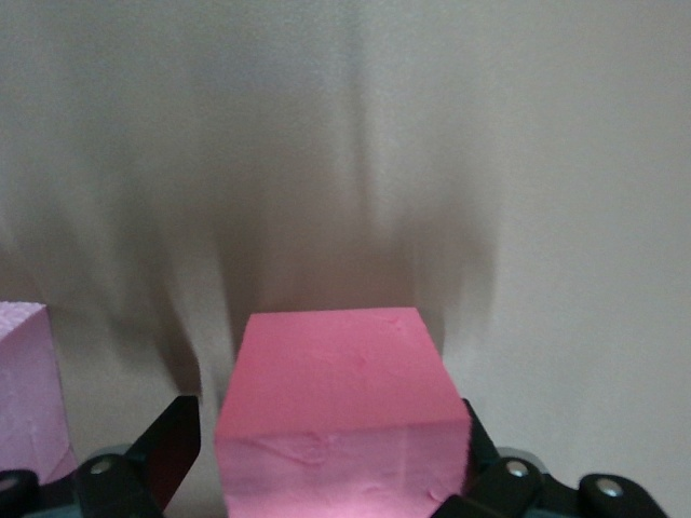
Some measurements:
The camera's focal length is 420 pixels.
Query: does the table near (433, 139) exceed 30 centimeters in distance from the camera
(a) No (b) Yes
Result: (a)
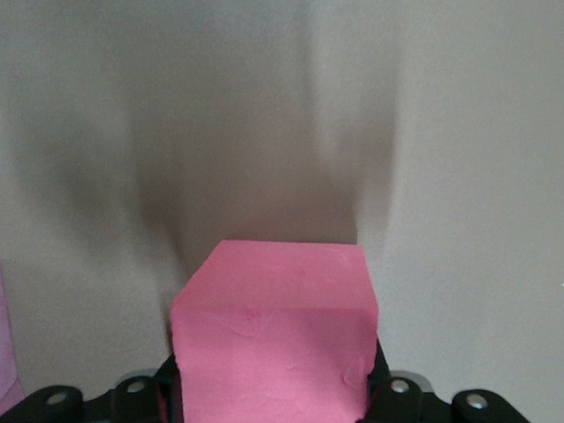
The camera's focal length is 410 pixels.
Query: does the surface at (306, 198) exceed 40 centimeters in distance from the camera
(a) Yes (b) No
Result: (b)
